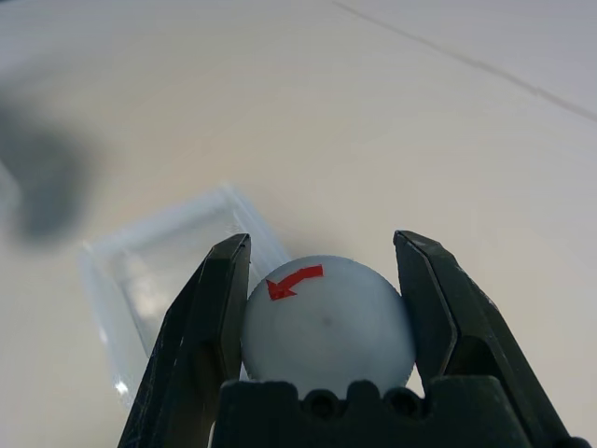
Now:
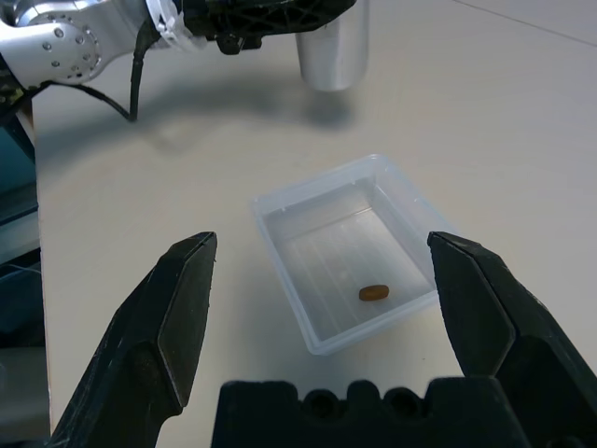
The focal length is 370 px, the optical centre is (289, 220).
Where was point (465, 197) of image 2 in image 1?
[329, 219]
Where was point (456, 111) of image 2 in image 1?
[325, 125]
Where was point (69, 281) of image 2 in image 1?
out of view
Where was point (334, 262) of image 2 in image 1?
hidden
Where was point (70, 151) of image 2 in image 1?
out of view
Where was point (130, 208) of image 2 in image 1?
out of view
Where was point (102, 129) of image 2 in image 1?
out of view
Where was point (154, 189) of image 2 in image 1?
out of view
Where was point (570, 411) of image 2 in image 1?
on the gripper
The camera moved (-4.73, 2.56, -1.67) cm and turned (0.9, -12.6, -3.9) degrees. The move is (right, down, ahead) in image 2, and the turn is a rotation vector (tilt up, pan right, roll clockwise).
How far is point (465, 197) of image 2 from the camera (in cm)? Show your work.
Same point in image 1: (329, 219)
Lens distortion: small
Corrected for the turn = (329, 219) rotated by (-0.9, 12.6, 3.9) degrees = (414, 231)
Parallax in x = 414 − 465 = -51 px
Pixels from centre = 414 − 289 = 125 px
Depth = (focal length × move right − pixels from centre × move ahead) / parallax = (370 × (-4.73) − 125 × (-1.67)) / (-51) = (-1750.1 − (-208.75)) / (-51) = -1541.35 / (-51) = 30.2 cm
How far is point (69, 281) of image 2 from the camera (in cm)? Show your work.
Same point in image 1: out of view, so can't triangulate
Depth by eye ≈ 28.5 cm
